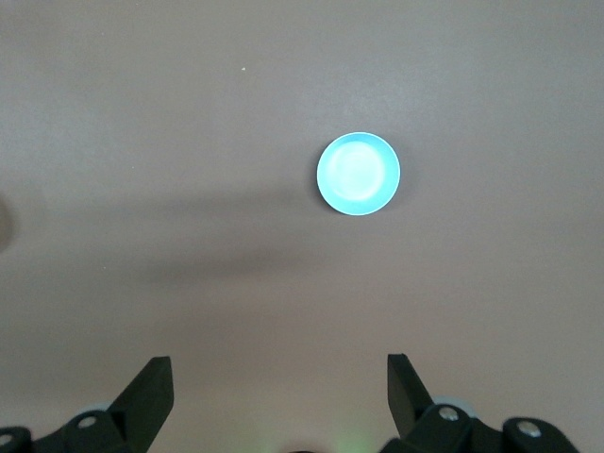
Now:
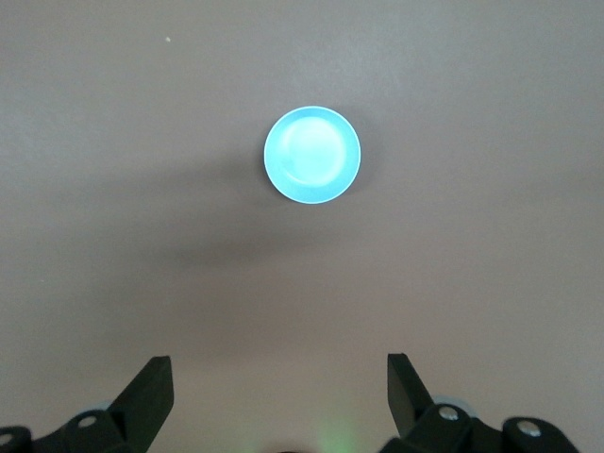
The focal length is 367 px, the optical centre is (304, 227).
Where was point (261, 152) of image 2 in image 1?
[314, 169]
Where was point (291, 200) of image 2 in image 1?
[335, 211]
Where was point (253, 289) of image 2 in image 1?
[291, 290]
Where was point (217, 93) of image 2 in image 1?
[279, 116]
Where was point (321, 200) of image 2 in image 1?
[362, 213]
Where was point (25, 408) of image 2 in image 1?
[70, 387]
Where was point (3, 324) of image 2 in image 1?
[64, 306]
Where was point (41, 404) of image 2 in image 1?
[85, 385]
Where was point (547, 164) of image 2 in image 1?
[560, 196]
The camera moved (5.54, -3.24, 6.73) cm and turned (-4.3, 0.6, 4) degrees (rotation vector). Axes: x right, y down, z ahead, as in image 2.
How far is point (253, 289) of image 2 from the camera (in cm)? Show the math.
Match in image 1: (291, 290)
Lens distortion: small
Without the rotation = (291, 290) rotated by (4.3, -0.6, -4) degrees = (291, 263)
Parallax in x = 291 − 253 = 38 px
Pixels from centre = 291 − 304 = -13 px
Depth = (focal length × move right − pixels from centre × move ahead) ÷ parallax = (367 × 5.54 − (-13) × 6.73) ÷ 38 = (2033.18 − (-87.49)) ÷ 38 = 2120.67 ÷ 38 = 55.8 cm
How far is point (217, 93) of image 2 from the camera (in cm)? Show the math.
Match in image 1: (279, 116)
Lens distortion: small
Without the rotation = (279, 116) rotated by (4.3, -0.6, -4) degrees = (266, 87)
Parallax in x = 266 − 217 = 49 px
Pixels from centre = 266 − 304 = -38 px
Depth = (focal length × move right − pixels from centre × move ahead) ÷ parallax = (367 × 5.54 − (-38) × 6.73) ÷ 49 = (2033.18 − (-255.74)) ÷ 49 = 2288.92 ÷ 49 = 46.7 cm
